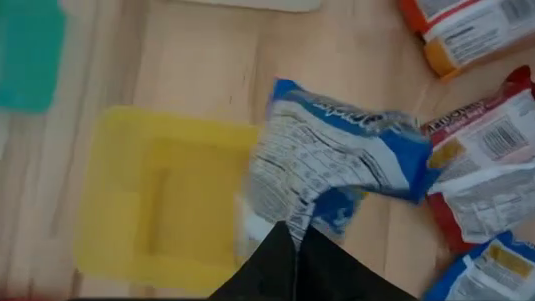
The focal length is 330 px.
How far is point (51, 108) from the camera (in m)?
0.30
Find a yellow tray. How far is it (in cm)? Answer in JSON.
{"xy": [168, 168], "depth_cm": 30.2}
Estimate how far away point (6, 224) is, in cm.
29.7
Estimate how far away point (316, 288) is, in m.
0.07
